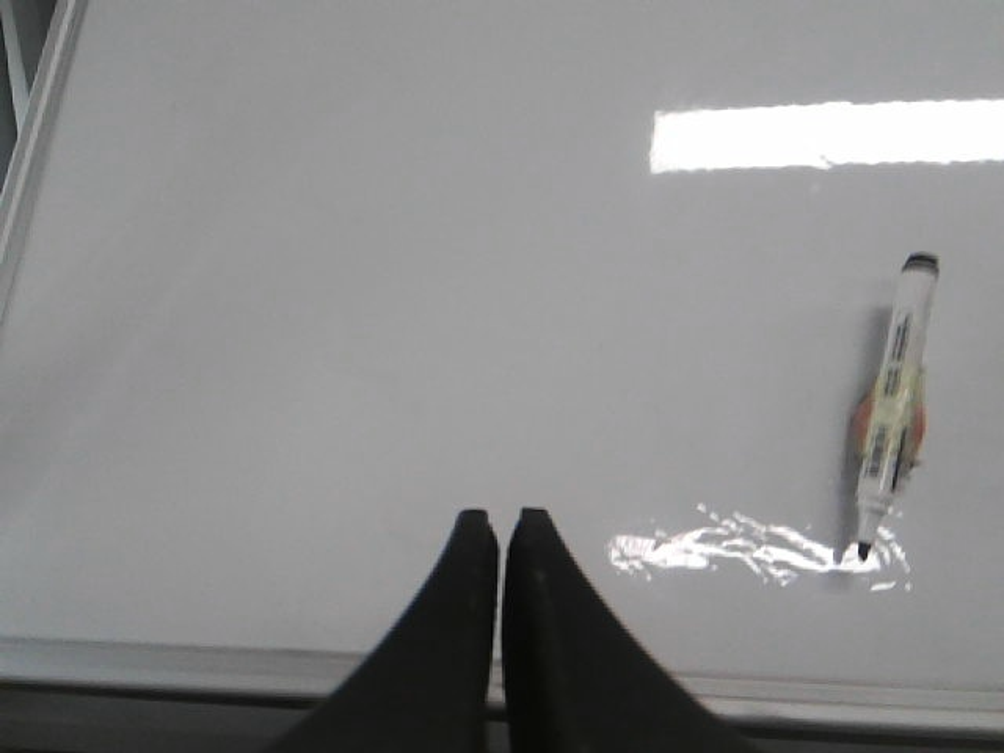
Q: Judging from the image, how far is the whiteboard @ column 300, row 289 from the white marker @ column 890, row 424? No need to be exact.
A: 290 mm
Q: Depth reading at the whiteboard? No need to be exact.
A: 406 mm
